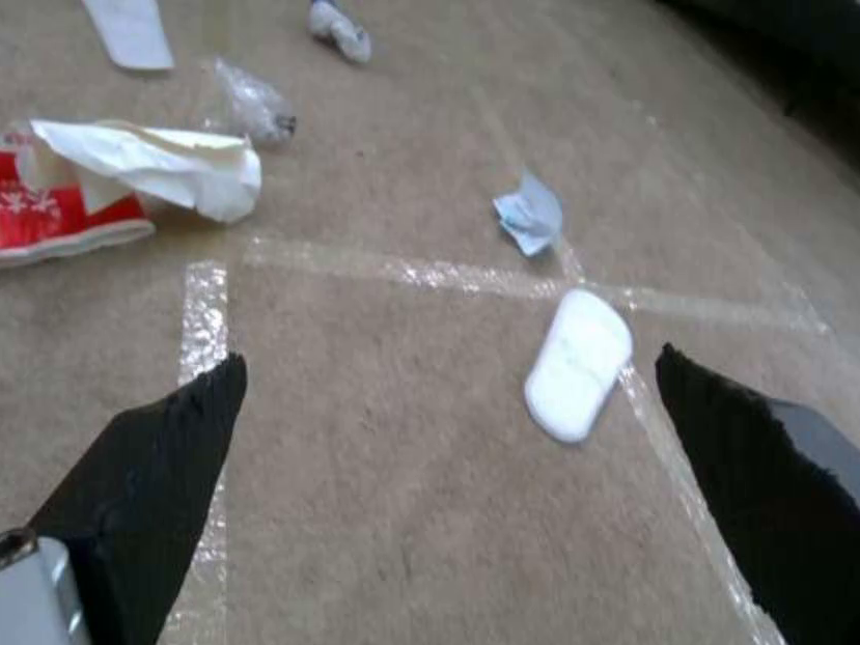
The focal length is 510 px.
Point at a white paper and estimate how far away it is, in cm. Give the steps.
Location: (528, 211)
Edge pixels: (515, 193), (552, 242)
Size in pixels = √((552 − 515)² + (242 − 193)²) = 61 px
True size ≈ 9.4 cm
Depth = focal length × true size / size in pixels = 510 × 9.4 / 61 = 78.6 cm
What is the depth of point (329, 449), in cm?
47.8
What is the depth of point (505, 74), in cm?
124.4
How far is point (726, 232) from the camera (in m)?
1.107
